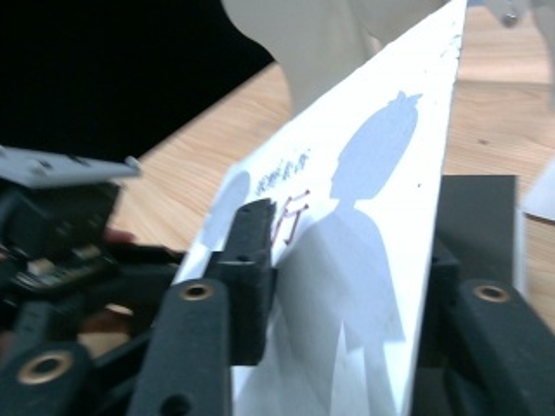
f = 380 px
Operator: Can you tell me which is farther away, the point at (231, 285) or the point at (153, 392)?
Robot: The point at (231, 285)
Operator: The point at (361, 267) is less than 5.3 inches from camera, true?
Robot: Yes
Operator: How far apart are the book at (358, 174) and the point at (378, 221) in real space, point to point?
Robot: 0.8 inches
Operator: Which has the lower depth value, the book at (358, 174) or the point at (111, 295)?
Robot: The book at (358, 174)
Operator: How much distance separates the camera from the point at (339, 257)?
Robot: 3.6 inches
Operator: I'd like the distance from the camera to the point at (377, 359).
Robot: 2.8 inches
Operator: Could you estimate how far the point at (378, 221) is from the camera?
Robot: 3.4 inches
